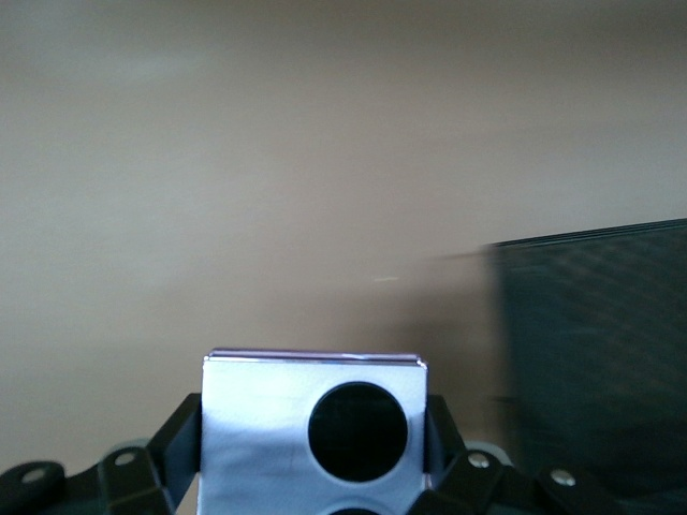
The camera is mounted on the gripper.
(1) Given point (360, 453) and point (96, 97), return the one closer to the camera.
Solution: Point (360, 453) is closer.
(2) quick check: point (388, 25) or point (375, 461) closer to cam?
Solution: Point (375, 461), I think.
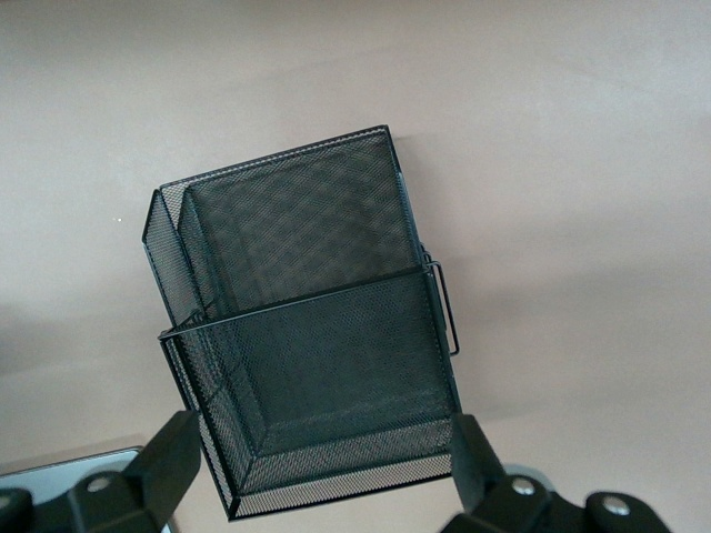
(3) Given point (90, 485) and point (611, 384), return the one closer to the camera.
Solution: Point (90, 485) is closer.
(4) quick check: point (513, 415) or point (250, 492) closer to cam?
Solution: Point (250, 492), I think.
